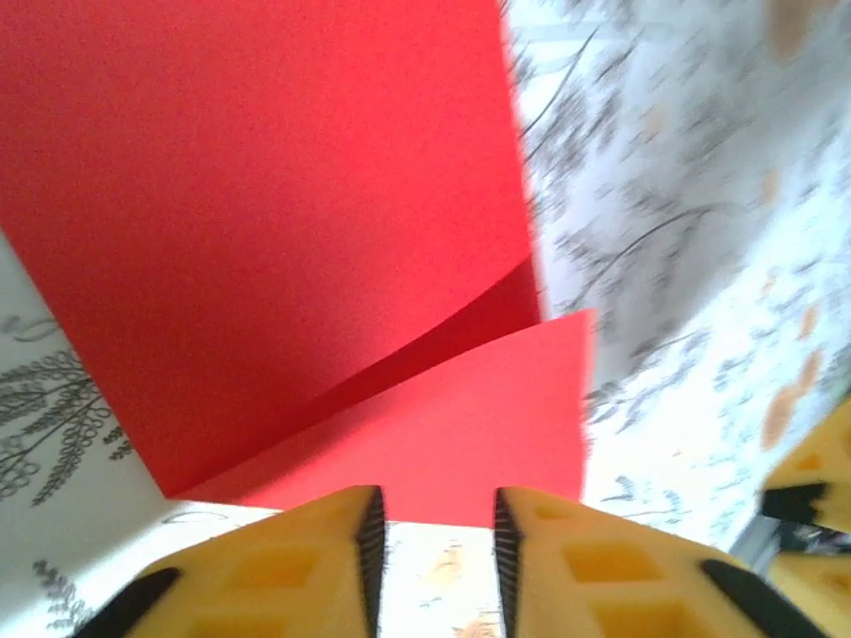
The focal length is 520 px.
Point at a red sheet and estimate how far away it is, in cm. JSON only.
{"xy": [263, 213], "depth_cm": 9.5}
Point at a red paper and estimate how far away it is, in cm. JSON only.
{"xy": [488, 419], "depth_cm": 14.2}
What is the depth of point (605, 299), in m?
0.164
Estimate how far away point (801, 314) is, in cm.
27.1
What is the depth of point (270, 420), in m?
0.105
